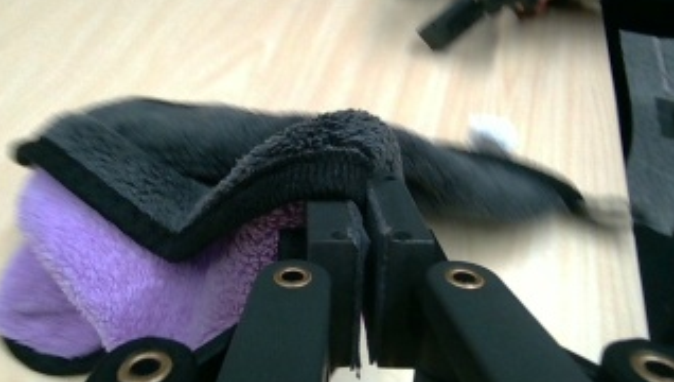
Input: Measure how far the spot at pixel <486, 264> and the spot at pixel <24, 293> are from each other.
A. 20.2 centimeters
B. 13.0 centimeters
Output: A.
Input: What's the distance between the spot at pixel <488, 7> and the spot at pixel <232, 51>?
A. 11.4 centimeters
B. 17.2 centimeters
Output: B.
Input: depth of the spot at pixel <524, 253>
A. 83.8 centimeters
B. 43.7 centimeters
C. 160.9 centimeters
D. 22.8 centimeters
Output: D.
Input: Find the difference in distance from the camera, the spot at pixel <232, 51> versus the spot at pixel <613, 264>.
A. 8.6 centimeters
B. 4.7 centimeters
Output: A.
Input: What's the range from the camera to the spot at pixel <486, 264>?
A. 22.2 centimeters
B. 11.8 centimeters
Output: A.
Input: Please report the distance between the lens and the spot at pixel <488, 7>.
A. 15.3 centimeters
B. 29.6 centimeters
C. 111.4 centimeters
D. 57.4 centimeters
Output: B.
Input: From where the camera stands, is the spot at pixel <24, 293> or the spot at pixel <304, 151> closer?
A. the spot at pixel <304, 151>
B. the spot at pixel <24, 293>
Output: A.
Input: Judging from the image, how far is the spot at pixel <524, 253> from the spot at pixel <304, 151>?
A. 34.9 centimeters
B. 16.5 centimeters
C. 74.0 centimeters
Output: B.
